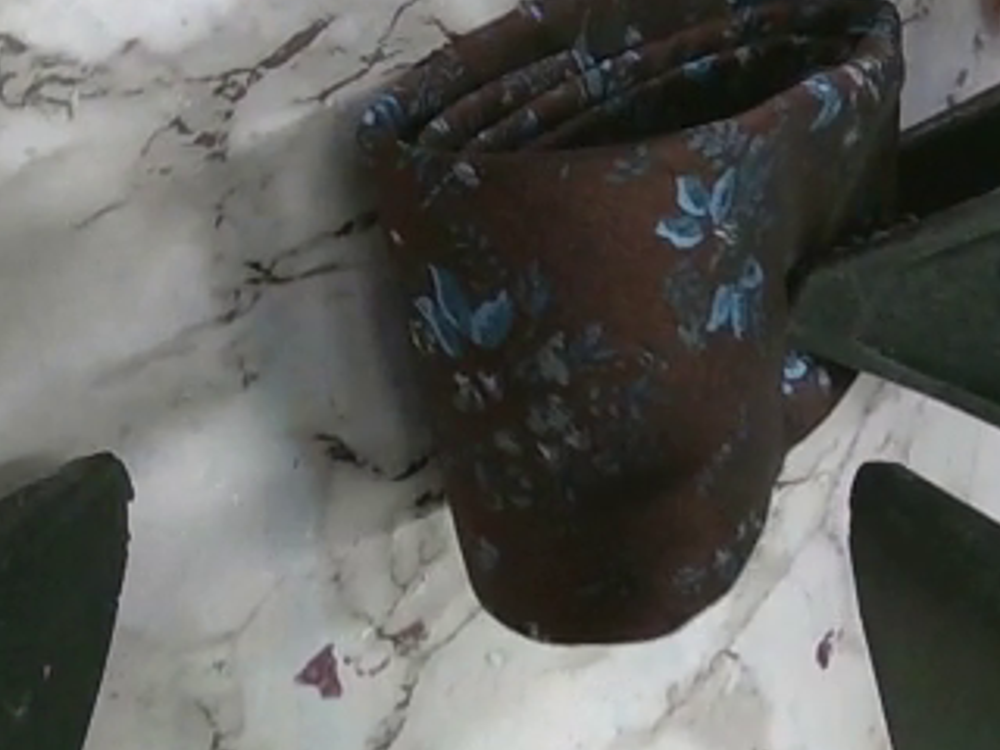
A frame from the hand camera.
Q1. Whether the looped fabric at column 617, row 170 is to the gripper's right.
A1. Yes

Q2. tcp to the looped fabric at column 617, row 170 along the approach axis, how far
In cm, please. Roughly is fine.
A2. 3 cm

